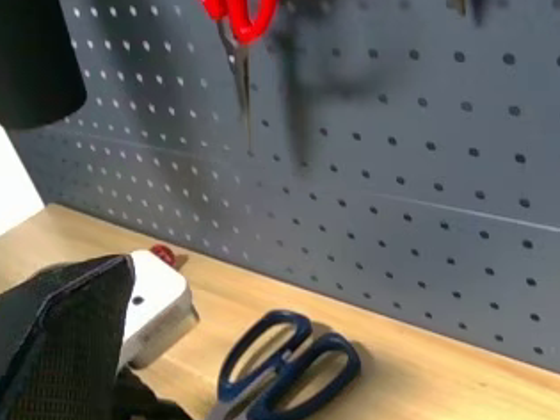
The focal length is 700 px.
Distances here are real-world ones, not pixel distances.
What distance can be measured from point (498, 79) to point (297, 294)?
258mm

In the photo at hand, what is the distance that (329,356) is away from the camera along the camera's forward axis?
0.448m

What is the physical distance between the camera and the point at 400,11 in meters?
0.318

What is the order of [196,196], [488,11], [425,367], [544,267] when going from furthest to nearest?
[196,196], [425,367], [544,267], [488,11]

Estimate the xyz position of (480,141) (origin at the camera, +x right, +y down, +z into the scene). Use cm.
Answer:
(9.5, -3.2, 32.9)

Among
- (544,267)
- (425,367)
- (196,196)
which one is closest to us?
(544,267)

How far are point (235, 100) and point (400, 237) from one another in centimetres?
13.4

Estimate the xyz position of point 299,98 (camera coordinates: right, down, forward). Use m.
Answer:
(0.011, -0.062, 0.399)

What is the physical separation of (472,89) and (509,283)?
0.377ft

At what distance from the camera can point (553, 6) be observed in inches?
10.54

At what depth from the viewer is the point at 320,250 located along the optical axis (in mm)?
476

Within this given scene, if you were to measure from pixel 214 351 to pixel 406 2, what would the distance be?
279mm

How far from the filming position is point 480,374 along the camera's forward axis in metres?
0.398

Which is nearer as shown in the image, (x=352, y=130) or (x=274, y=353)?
(x=352, y=130)

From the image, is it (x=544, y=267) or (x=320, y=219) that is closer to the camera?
(x=544, y=267)

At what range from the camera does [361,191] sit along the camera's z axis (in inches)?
16.19

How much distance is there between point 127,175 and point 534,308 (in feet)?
1.240

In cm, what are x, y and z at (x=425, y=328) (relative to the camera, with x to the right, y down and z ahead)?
(9.3, 7.6, 44.3)

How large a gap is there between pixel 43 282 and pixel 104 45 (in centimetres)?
45.9

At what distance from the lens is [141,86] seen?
51.3 centimetres

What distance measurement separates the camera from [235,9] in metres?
0.347

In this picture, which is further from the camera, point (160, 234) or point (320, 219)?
point (160, 234)

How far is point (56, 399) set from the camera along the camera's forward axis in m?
0.075
